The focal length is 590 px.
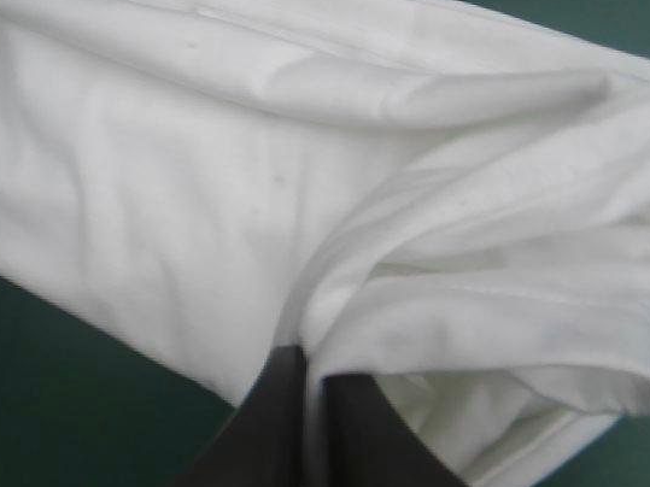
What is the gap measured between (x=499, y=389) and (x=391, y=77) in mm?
106

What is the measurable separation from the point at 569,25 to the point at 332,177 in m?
0.095

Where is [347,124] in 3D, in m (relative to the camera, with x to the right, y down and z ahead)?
(0.008, -0.042, 0.208)

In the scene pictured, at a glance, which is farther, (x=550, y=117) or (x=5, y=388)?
(x=5, y=388)

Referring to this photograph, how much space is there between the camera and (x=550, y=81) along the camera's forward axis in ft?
0.628

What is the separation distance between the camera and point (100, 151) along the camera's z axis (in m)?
0.231

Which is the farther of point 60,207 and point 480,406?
point 60,207

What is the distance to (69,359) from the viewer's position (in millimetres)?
246

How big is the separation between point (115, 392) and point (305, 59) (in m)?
0.150

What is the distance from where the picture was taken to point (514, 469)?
180mm

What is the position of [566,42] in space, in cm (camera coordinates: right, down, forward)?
(8.0, -6.7, 20.0)

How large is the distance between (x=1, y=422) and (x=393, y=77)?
21.5 cm

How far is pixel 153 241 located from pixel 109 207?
23mm

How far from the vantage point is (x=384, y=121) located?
0.201 metres

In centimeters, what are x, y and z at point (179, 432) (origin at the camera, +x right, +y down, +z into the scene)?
(-5.6, 7.3, 23.0)

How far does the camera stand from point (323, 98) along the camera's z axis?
0.205 meters

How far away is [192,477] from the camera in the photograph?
74 mm

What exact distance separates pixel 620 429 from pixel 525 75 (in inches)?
4.63

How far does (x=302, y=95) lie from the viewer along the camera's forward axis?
207mm

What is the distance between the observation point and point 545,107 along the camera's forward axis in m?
0.193
